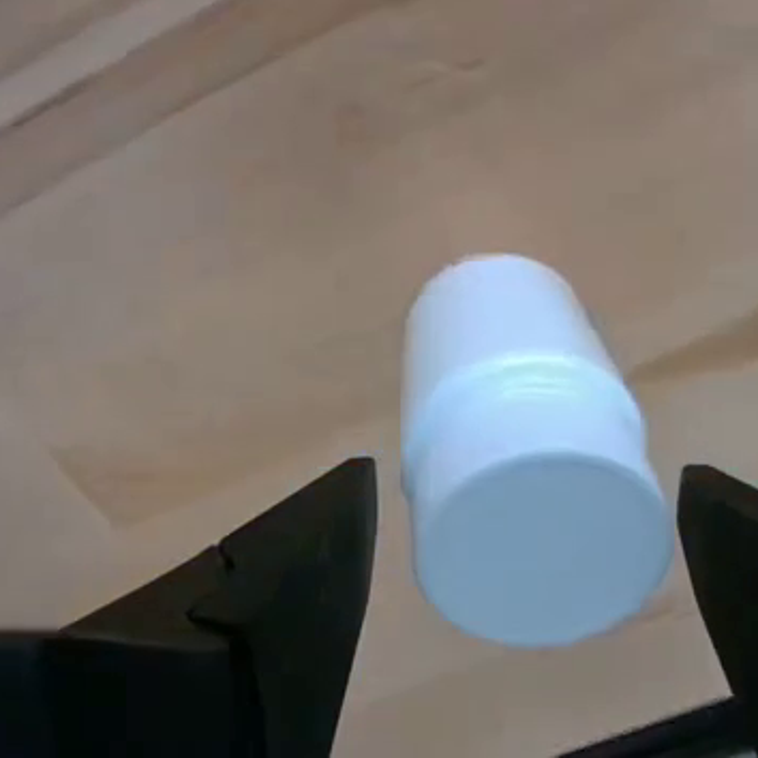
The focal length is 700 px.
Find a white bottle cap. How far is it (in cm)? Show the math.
Pixel: (542, 521)
Edge pixels: (403, 468), (642, 433)
Span in pixels = √((642 − 403)² + (468 − 433)²) = 242 px
True span ≈ 3.6 cm
Depth = focal length × true span ÷ span in pixels = 700 × 3.6 ÷ 242 = 10.4 cm
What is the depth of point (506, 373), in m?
0.107
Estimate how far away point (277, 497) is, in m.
0.179
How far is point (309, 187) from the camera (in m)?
0.144
